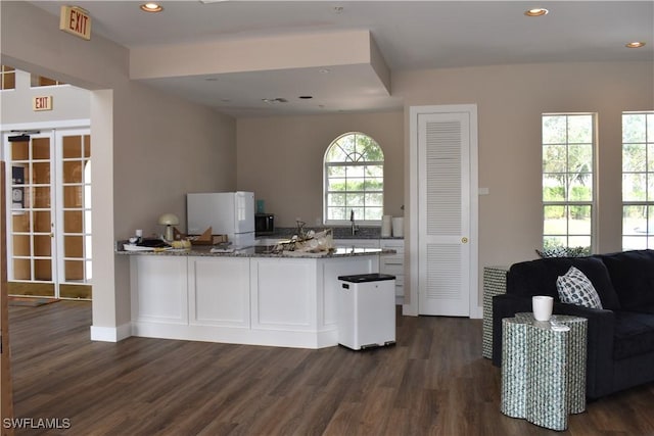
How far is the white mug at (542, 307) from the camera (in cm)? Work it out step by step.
Endpoints: (542, 295), (542, 321)
Actual size ≈ 15.5 cm
Size in pixels = 321 - 295 = 26 px
Focal length ≈ 560 px
Depth = focal length × actual size / size in pixels = 560 × 15.5 / 26 = 333.8 cm
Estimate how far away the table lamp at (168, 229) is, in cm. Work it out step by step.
Endpoints: (168, 213), (168, 242)
Actual size ≈ 29.2 cm
Size in pixels = 242 - 213 = 29 px
Depth = focal length × actual size / size in pixels = 560 × 29.2 / 29 = 563.9 cm
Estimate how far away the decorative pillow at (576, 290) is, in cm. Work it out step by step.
Endpoints: (558, 295), (599, 295)
Actual size ≈ 28.3 cm
Size in pixels = 599 - 558 = 41 px
Depth = focal length × actual size / size in pixels = 560 × 28.3 / 41 = 386.5 cm
